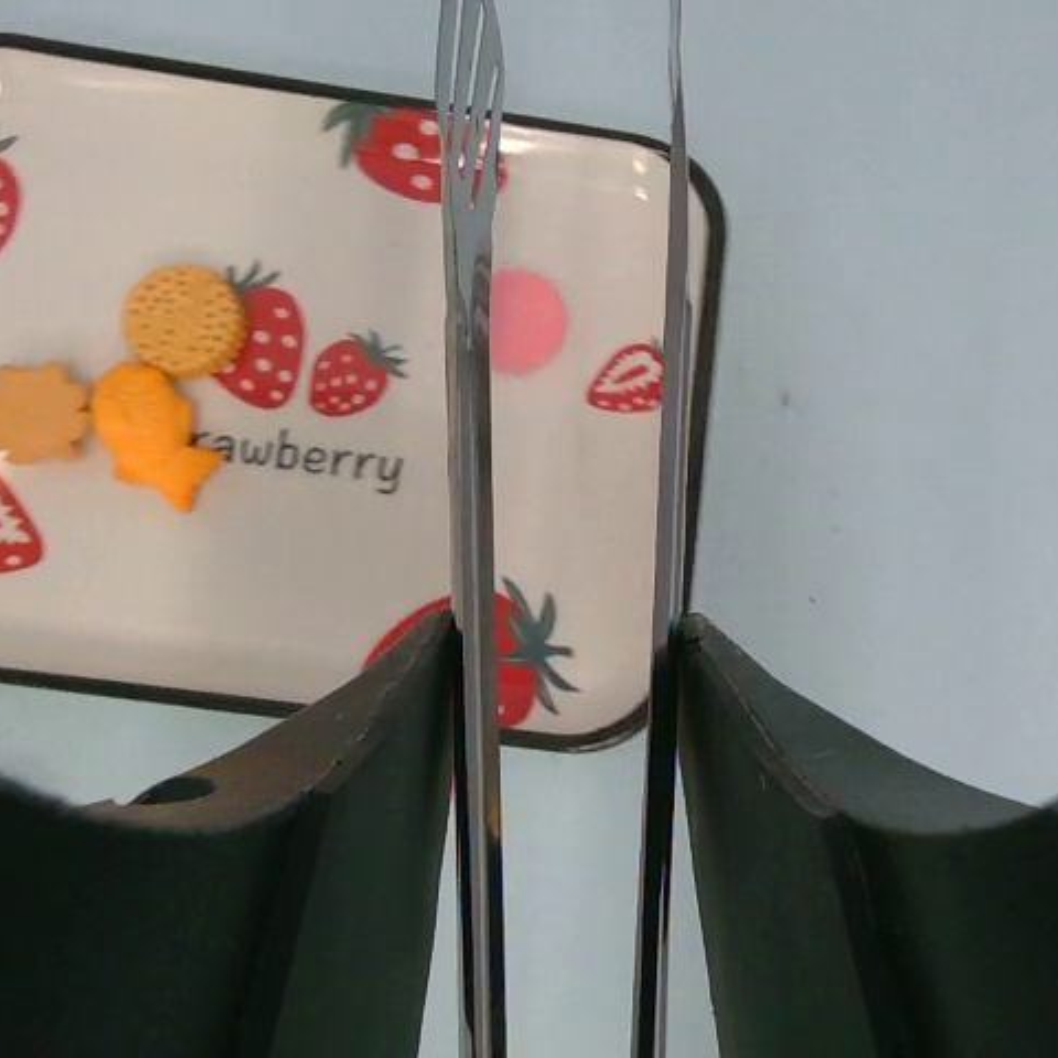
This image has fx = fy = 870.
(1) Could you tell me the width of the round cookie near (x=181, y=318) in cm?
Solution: 5.1 centimeters
